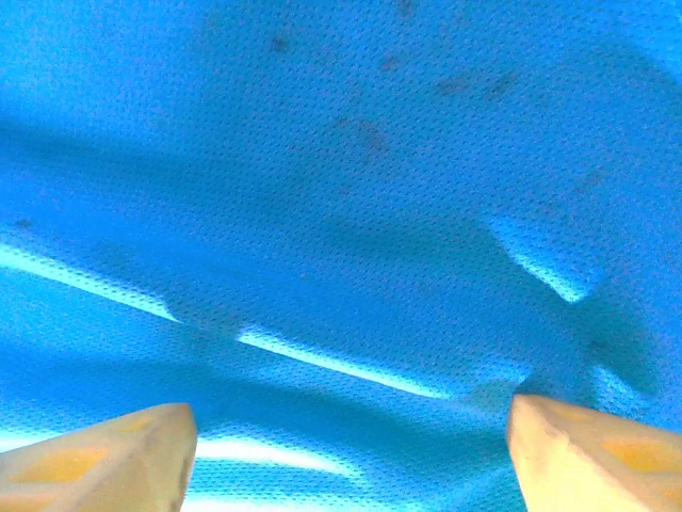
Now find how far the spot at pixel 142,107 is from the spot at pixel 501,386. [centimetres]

Around 9.7 centimetres, point to point.

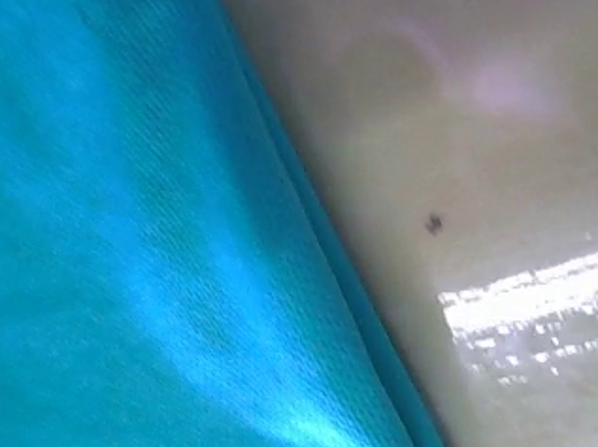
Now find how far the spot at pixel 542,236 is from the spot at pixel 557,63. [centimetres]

Around 2.7 centimetres, point to point.

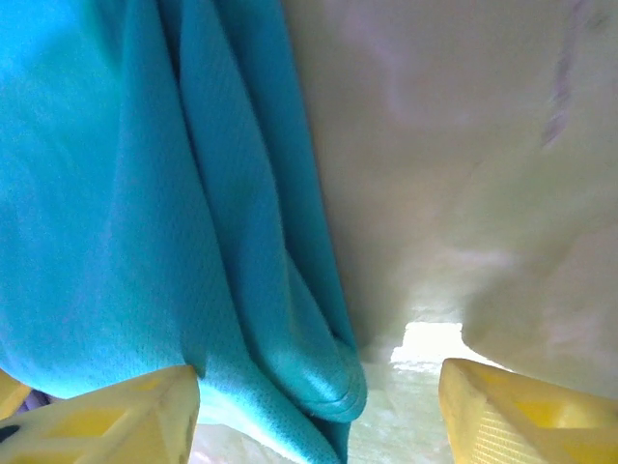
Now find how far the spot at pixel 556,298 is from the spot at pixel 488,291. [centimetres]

Around 1.4 centimetres, point to point.

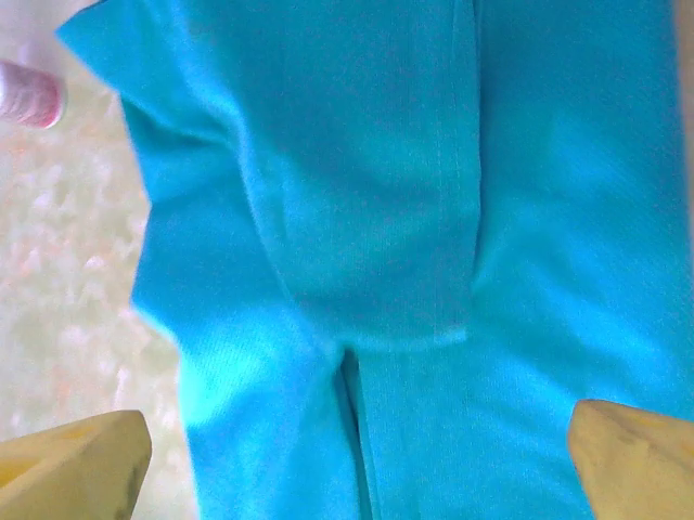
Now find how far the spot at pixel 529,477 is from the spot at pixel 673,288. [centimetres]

Around 8.4 centimetres, point to point.

